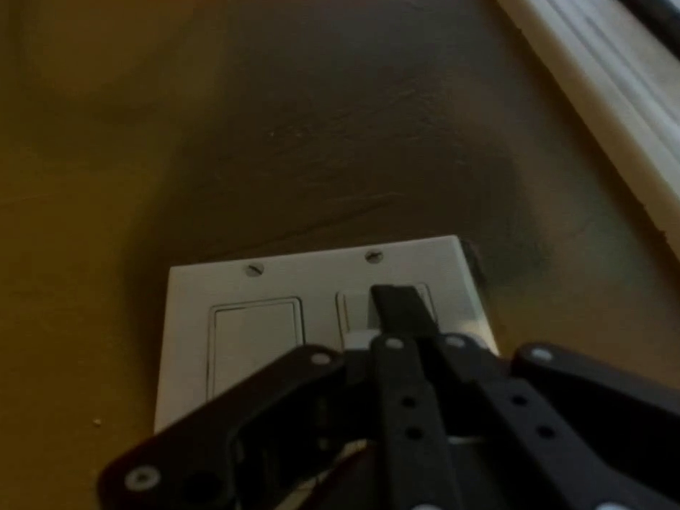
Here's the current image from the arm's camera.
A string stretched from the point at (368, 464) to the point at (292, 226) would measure 0.144 m.
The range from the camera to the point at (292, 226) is 0.224 m.
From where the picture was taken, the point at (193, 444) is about 0.091 m away.
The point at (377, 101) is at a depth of 0.276 m.
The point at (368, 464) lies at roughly 0.090 m from the camera.
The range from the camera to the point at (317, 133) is 0.262 m.
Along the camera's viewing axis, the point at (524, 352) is 0.125 m out.
